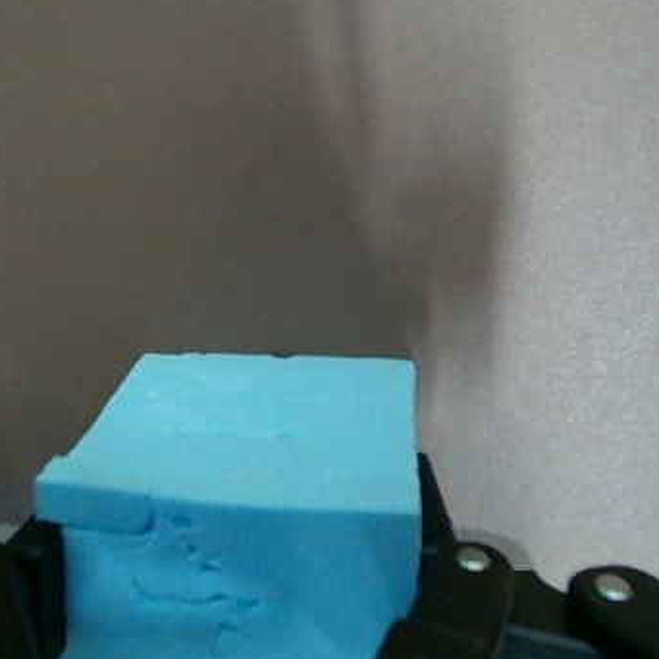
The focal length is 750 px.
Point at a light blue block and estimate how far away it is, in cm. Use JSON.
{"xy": [236, 500], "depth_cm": 11.6}
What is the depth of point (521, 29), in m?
0.139
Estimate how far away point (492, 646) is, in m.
0.088
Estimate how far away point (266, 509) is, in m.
0.114
